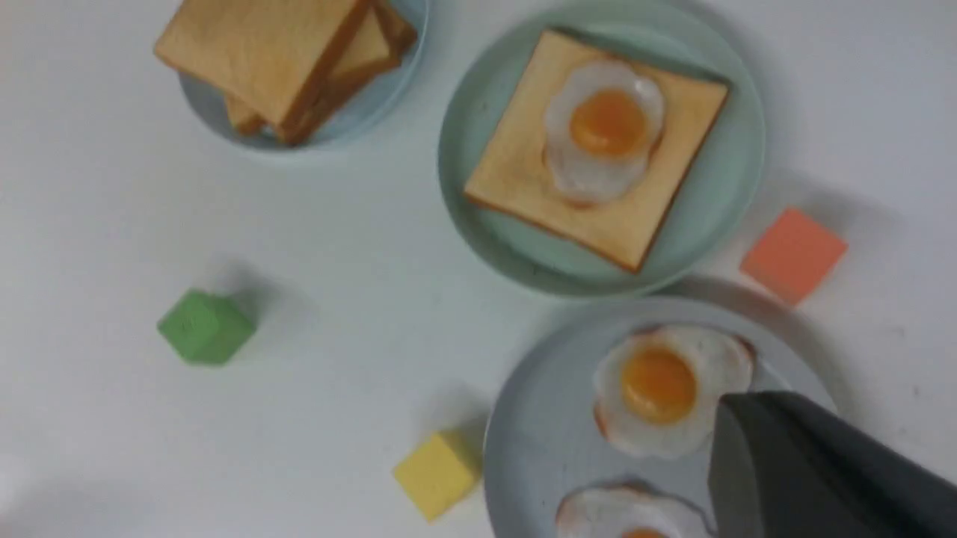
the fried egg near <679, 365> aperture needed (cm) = 7.8
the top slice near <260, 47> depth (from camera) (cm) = 42.4
